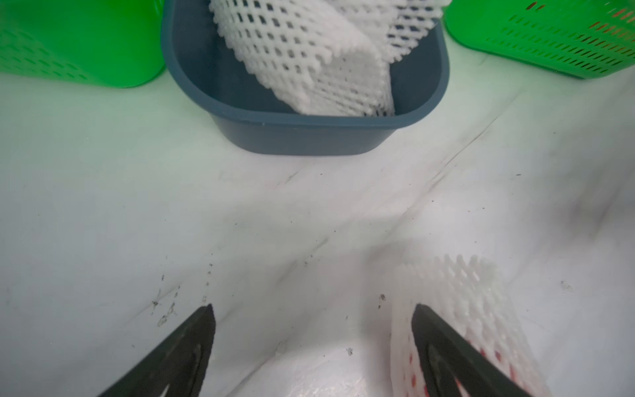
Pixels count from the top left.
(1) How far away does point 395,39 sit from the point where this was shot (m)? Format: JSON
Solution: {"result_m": 0.138}
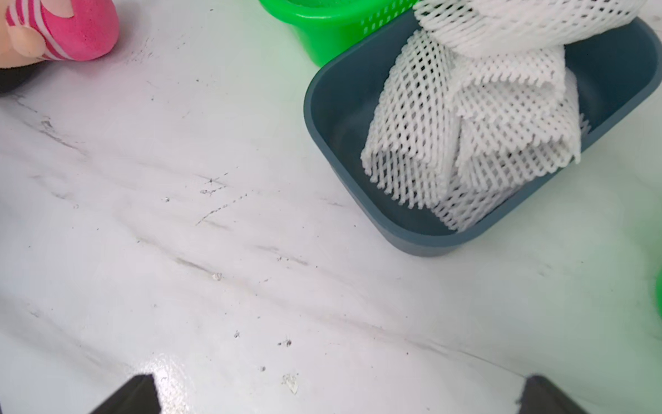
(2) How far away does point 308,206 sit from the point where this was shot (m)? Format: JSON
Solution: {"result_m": 0.317}
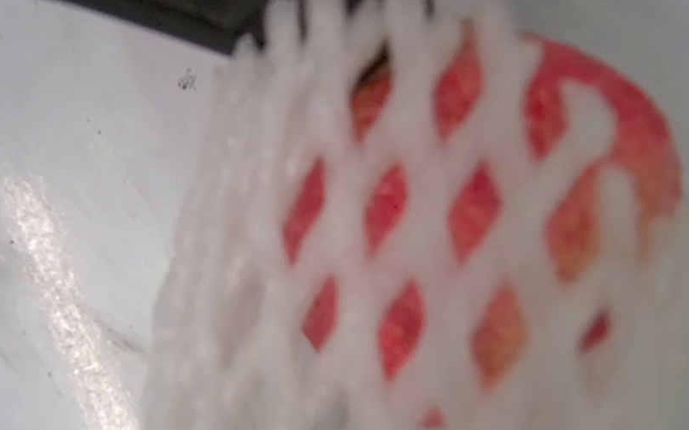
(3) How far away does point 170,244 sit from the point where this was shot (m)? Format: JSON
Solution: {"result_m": 0.134}
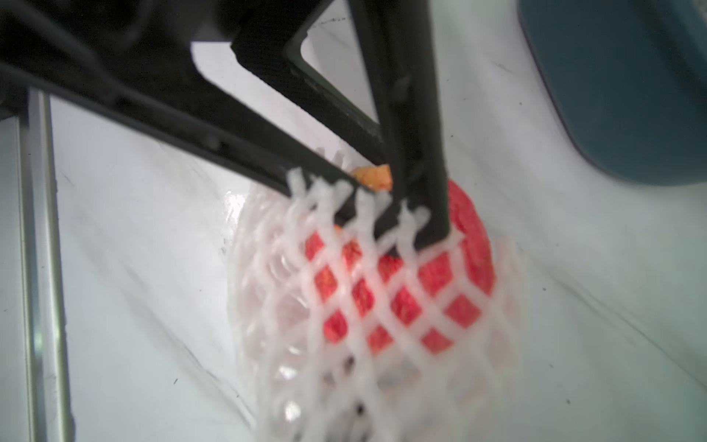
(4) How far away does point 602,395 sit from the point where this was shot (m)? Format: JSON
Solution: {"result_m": 0.116}
